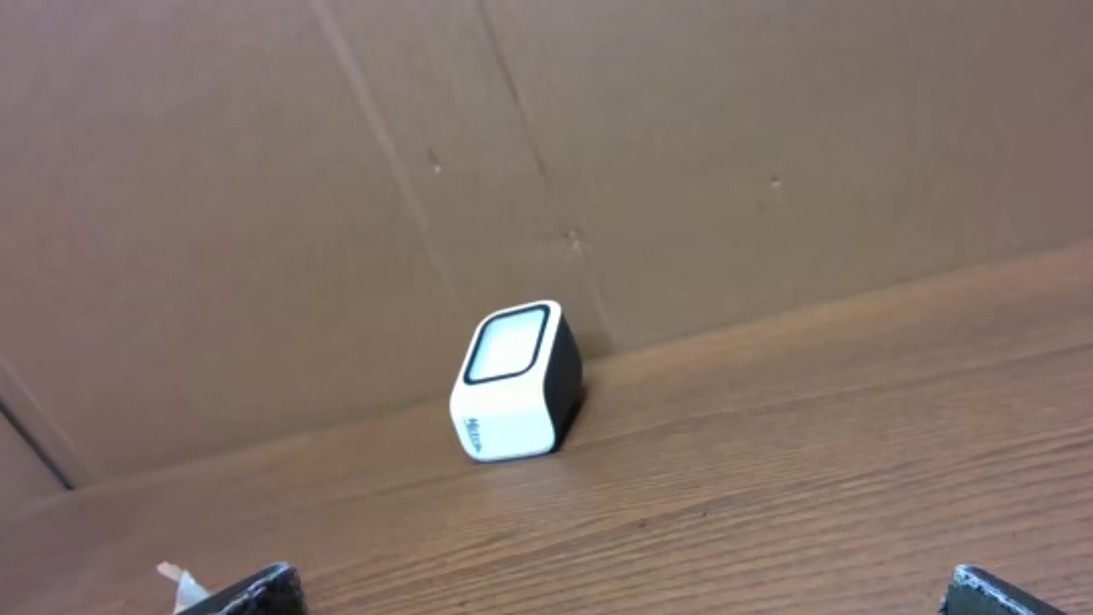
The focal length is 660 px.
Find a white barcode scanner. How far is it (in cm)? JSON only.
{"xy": [515, 396], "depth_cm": 51.4}
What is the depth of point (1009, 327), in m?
0.463
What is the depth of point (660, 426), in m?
0.507
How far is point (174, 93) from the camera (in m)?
0.631
